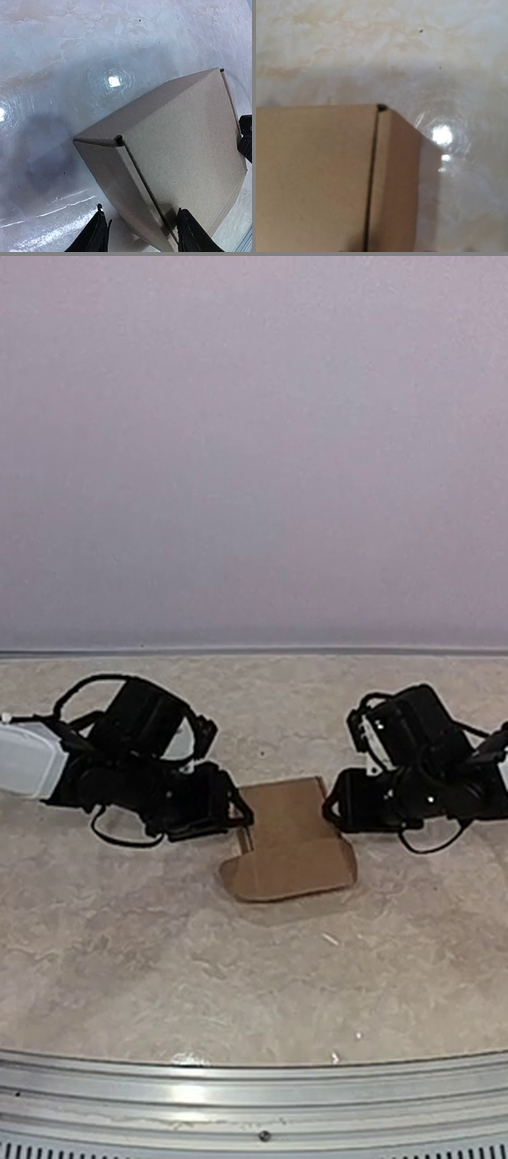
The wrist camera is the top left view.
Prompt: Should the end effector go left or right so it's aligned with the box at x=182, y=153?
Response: right

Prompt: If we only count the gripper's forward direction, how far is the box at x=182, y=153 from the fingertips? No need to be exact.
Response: ~2 cm

